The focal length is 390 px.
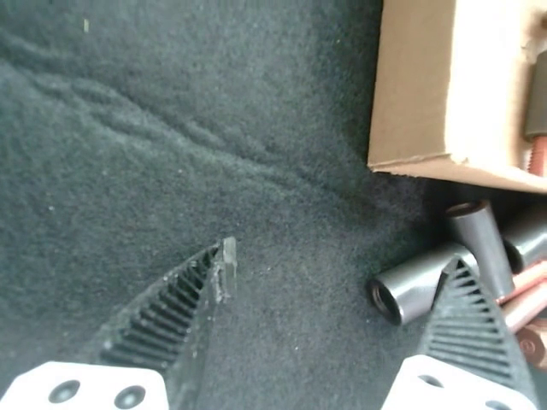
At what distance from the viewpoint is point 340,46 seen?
0.447 ft

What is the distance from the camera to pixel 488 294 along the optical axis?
10.0cm

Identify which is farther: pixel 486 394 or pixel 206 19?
pixel 206 19

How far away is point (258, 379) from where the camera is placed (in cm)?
12.7

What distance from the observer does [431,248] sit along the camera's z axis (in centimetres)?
14.5

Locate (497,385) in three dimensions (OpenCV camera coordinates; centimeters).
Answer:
(4.6, 3.7, 7.7)

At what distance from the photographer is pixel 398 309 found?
123 mm

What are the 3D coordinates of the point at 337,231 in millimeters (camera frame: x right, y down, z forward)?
(25, 12, 135)

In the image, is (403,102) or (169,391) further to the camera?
(403,102)

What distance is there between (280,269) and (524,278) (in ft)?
0.289

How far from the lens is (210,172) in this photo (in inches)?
4.87

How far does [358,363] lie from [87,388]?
0.096 metres

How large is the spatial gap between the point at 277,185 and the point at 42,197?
0.070m

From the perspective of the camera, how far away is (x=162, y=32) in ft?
0.390

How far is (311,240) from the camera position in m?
0.133

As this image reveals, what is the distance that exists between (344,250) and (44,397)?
9.6cm

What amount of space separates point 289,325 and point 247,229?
3.5cm

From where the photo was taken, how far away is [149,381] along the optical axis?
74 mm

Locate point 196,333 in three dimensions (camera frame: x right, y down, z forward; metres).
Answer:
(-0.017, 0.033, 0.094)

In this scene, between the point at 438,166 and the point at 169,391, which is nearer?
the point at 169,391
